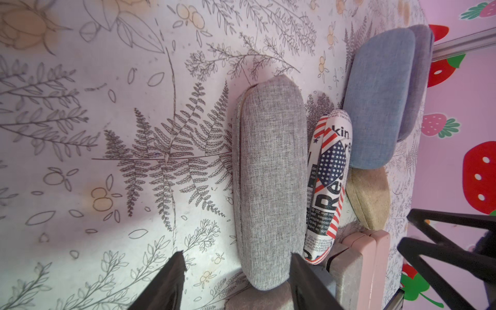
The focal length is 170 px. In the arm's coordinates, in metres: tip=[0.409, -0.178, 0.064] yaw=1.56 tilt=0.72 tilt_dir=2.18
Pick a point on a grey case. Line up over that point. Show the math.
Grey case: at (268, 182)
Where the gripper would land: (204, 224)
Gap right in the picture ~ 0.038 m
Gap up in the picture ~ 0.031 m
Picture right, in the arm's axes = (cos(yaw), sin(yaw)) = (cos(1.56), sin(1.56)) = (0.011, 1.000)
Picture up, in the arm's axes = (-sin(yaw), cos(yaw)) = (-1.000, 0.011)
Move = gap right * picture right + gap up * picture up = 0.038 * (0.011, 1.000) + 0.031 * (-1.000, 0.011) = (-0.031, 0.038) m
Target = tip + move = (0.409, -0.178) + (-0.031, 0.038) = (0.378, -0.140) m
Distance to move = sqrt((-0.031)**2 + 0.038**2) = 0.049 m
Lined up before the move (within 0.02 m)? 0.049 >= 0.02, so no
